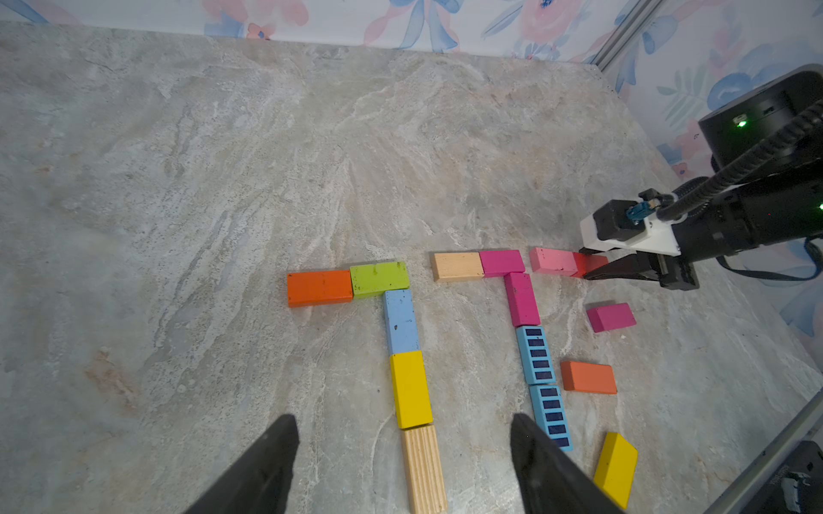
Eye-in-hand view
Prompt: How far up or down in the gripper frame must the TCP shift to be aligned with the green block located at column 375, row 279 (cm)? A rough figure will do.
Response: 6 down

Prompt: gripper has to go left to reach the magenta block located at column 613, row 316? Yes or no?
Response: No.

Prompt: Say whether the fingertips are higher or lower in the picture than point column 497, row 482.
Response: Higher.

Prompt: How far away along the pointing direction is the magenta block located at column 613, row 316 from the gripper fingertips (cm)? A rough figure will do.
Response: 24

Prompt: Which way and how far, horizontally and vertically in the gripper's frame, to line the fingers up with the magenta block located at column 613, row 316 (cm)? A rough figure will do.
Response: 27 right and 14 down

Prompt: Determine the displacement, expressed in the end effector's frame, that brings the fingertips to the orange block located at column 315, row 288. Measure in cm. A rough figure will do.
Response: 9 left, 6 down and 18 forward

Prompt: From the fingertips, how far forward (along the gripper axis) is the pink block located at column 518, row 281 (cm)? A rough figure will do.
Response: 24

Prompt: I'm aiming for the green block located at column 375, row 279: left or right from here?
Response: left

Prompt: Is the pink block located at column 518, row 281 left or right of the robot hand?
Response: right

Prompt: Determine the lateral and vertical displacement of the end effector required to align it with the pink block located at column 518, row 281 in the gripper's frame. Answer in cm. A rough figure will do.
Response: 14 right and 9 down

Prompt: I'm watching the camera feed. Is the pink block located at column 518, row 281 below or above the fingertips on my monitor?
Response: Above.

